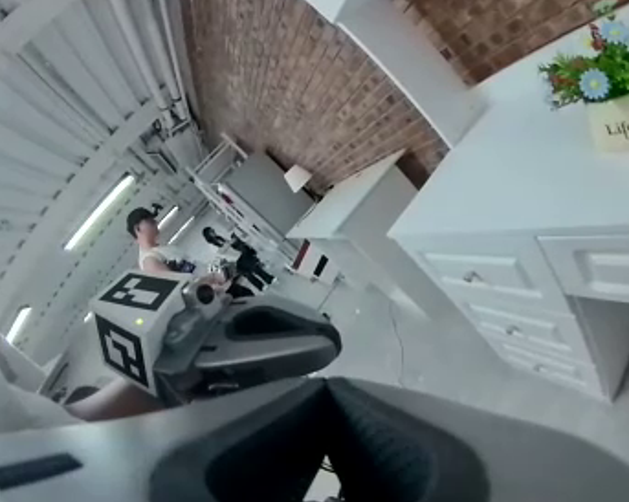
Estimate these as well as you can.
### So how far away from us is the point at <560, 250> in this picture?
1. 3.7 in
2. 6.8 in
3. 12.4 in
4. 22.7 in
3. 12.4 in

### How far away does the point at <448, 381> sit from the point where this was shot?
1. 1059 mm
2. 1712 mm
1. 1059 mm

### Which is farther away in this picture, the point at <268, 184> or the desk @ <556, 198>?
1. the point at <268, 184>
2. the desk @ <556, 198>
1. the point at <268, 184>

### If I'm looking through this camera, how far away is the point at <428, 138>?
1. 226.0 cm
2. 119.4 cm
2. 119.4 cm

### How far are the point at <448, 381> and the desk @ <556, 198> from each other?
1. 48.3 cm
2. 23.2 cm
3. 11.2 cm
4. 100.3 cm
4. 100.3 cm

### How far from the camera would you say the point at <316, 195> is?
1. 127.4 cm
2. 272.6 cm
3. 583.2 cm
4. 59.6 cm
2. 272.6 cm

